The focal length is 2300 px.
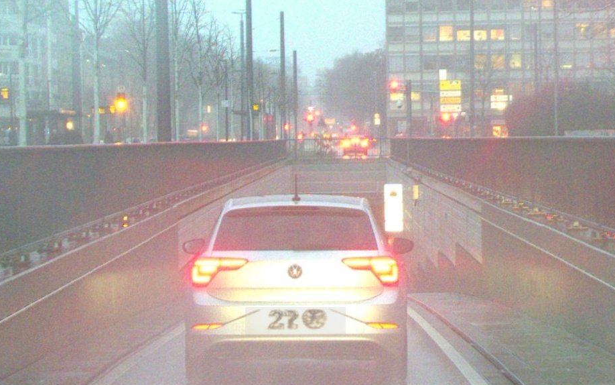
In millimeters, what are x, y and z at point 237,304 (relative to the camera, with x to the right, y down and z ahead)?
(-499, 790, 16406)

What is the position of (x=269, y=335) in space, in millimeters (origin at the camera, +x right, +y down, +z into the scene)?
(-272, 1016, 16450)

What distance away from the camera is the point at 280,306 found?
16.4m

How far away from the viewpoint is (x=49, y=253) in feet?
64.5

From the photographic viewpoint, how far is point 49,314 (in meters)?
18.8

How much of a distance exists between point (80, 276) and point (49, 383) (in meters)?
4.47

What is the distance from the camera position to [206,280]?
1649 cm

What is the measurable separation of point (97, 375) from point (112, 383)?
0.71m

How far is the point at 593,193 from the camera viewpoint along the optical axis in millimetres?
24917

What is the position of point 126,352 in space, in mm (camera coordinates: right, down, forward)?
(-1293, 1137, 16507)

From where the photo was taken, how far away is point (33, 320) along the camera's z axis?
1786 centimetres

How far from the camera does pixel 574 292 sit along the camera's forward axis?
24.9 metres

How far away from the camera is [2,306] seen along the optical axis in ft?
53.5

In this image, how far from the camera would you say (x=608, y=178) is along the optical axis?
2317cm
